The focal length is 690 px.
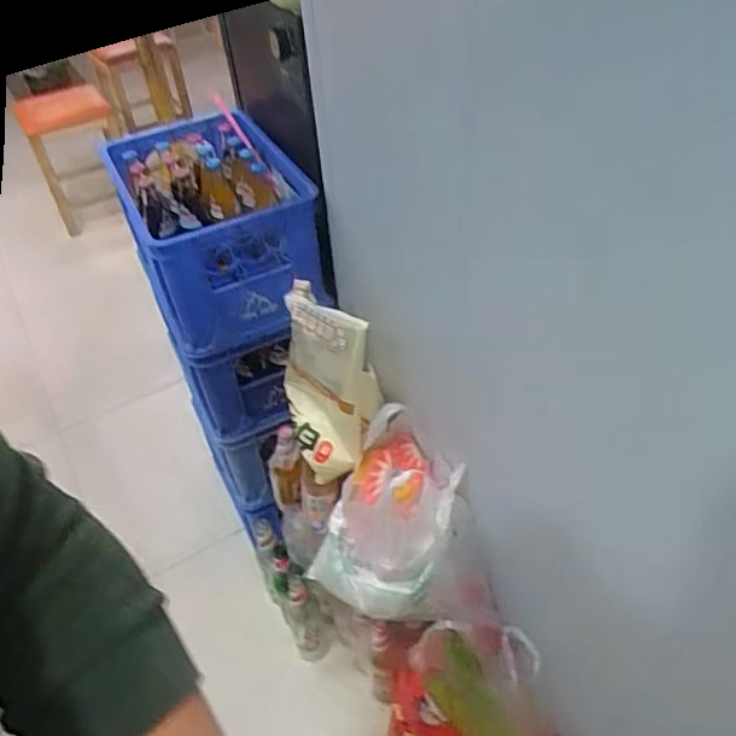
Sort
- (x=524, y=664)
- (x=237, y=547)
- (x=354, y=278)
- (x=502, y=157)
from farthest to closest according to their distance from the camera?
1. (x=237, y=547)
2. (x=354, y=278)
3. (x=524, y=664)
4. (x=502, y=157)

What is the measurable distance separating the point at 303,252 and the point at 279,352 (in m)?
0.195

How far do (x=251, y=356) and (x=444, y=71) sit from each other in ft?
2.556

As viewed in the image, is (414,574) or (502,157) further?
(414,574)

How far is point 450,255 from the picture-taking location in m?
0.934

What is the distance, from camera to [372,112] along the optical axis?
0.820 metres

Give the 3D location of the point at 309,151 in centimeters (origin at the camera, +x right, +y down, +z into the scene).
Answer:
(-9.0, -33.2, 105.8)

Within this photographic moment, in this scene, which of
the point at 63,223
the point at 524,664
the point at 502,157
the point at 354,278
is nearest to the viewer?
the point at 502,157

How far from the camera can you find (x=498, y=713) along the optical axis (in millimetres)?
1121

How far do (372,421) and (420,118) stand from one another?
510 millimetres

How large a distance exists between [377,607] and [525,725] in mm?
312

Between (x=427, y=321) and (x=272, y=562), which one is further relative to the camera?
(x=272, y=562)

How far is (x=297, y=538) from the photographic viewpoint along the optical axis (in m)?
1.362

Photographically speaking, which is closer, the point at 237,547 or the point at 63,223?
the point at 237,547

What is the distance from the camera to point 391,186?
90.1cm

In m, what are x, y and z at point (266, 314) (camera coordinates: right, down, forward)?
(-0.170, -0.090, 1.152)

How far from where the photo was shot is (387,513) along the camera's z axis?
1.063m

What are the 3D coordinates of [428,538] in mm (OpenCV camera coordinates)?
(92, 259, 1045)

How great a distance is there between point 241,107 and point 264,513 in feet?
2.556

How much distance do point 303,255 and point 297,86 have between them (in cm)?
25.7

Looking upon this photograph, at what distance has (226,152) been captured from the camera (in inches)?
49.32

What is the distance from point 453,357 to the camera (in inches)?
43.41

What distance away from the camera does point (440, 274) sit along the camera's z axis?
0.991 metres
